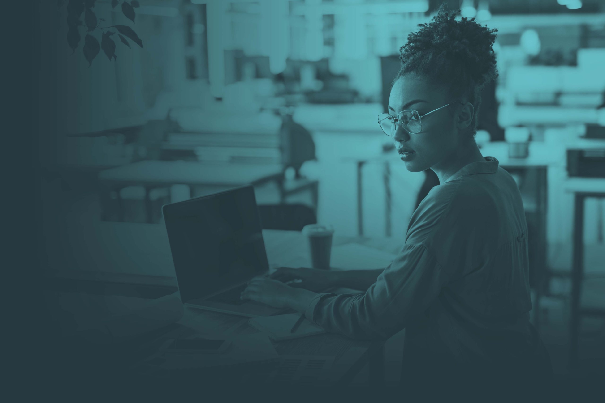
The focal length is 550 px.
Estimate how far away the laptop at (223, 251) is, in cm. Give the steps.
Edge pixels: (219, 192), (249, 317)
True size across the line of sight ~ 28.9 cm
Apparent size = sqrt((249 - 219)**2 + (317 - 192)**2) = 129 px
Depth = focal length * true size / apparent size = 550 * 28.9 / 129 = 123.2 cm
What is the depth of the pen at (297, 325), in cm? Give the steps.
Edge pixels: (303, 314), (290, 333)
True size across the line of sight ~ 4.3 cm
Apparent size = sqrt((303 - 290)**2 + (333 - 314)**2) = 23 px
Depth = focal length * true size / apparent size = 550 * 4.3 / 23 = 102.8 cm
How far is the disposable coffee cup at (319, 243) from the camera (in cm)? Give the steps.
Edge pixels: (317, 223), (317, 268)
True size across the line of sight ~ 11.6 cm
Apparent size = 268 - 223 = 45 px
Depth = focal length * true size / apparent size = 550 * 11.6 / 45 = 141.8 cm
